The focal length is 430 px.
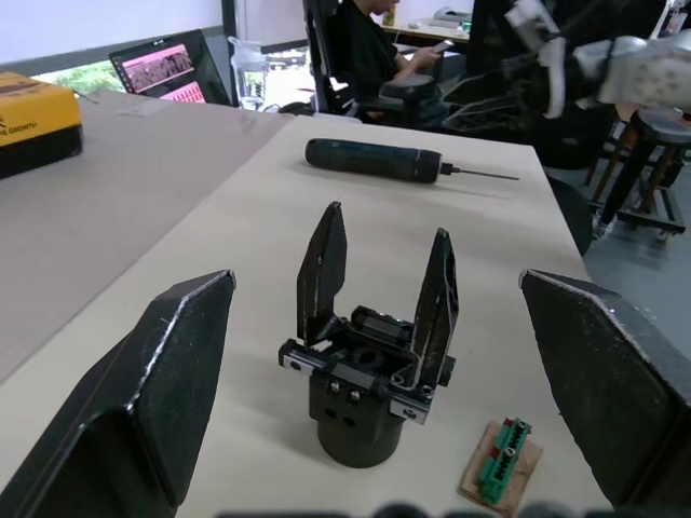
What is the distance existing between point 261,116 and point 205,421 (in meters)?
0.709

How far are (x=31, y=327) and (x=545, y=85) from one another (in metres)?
0.489

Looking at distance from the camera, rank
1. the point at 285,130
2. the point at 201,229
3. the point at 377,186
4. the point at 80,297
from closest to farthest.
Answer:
the point at 80,297 < the point at 201,229 < the point at 377,186 < the point at 285,130

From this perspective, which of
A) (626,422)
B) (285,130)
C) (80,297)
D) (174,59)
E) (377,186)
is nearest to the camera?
(626,422)

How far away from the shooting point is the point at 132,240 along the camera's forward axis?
39.2 centimetres

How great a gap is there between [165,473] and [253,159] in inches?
20.91

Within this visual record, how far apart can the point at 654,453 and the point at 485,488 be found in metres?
0.176

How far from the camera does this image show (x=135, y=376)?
6.1cm

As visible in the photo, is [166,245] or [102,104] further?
[102,104]

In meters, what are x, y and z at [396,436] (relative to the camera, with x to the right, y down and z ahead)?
(0.027, 0.095, 0.225)

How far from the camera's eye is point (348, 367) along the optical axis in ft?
0.657

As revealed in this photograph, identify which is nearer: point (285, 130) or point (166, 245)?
point (166, 245)

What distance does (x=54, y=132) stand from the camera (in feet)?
1.541

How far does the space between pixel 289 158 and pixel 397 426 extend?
16.86 inches

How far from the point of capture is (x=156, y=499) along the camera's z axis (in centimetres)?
6.6

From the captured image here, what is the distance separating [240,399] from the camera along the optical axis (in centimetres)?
25.5

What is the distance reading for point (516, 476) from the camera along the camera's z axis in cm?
22.2

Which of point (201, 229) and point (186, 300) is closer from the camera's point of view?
point (186, 300)

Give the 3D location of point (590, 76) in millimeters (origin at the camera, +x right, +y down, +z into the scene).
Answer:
(238, -176, 407)

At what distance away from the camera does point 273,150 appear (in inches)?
23.27

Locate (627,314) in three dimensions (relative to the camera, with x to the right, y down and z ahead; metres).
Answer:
(0.048, 0.010, 0.071)

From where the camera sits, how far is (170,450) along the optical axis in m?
0.067

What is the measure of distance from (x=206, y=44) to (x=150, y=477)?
114.7cm
